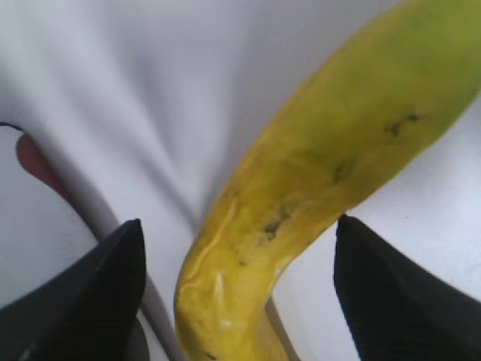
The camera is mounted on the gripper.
| required lateral move for the banana | Right |
| depth at the banana | 9 cm |
